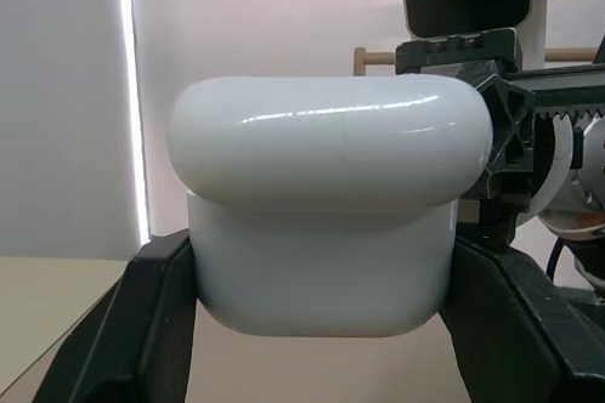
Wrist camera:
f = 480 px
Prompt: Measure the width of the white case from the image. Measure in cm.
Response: 4.8 centimetres

